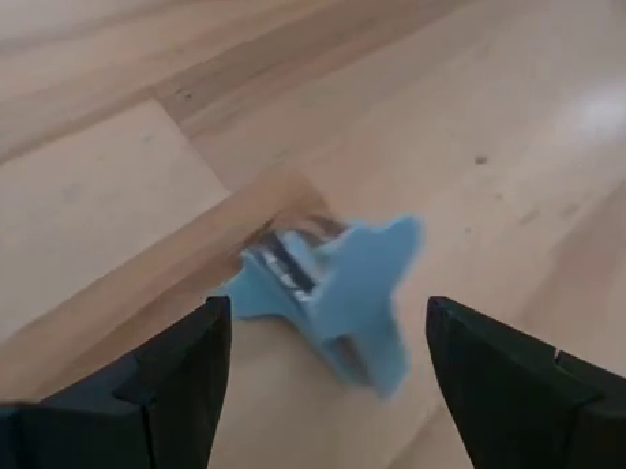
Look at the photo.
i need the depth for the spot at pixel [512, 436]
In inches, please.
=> Around 2.9 inches
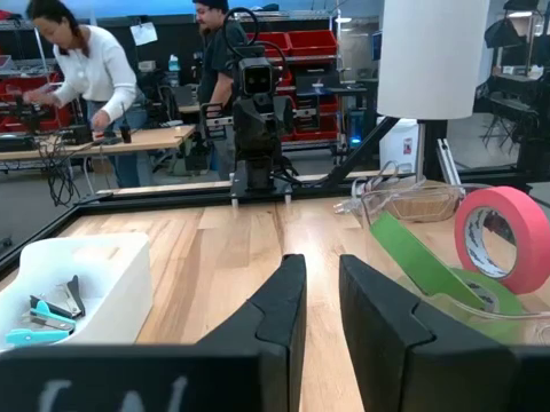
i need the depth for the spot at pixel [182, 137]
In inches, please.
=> Around 84.1 inches
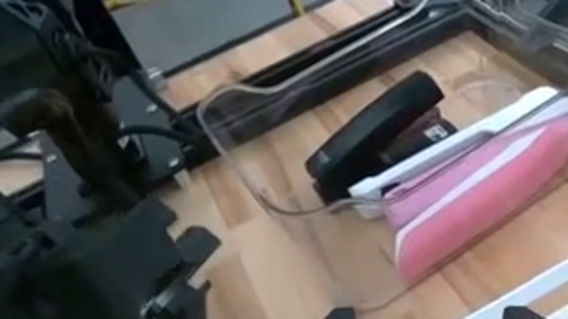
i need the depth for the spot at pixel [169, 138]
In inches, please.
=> Around 22.3 inches
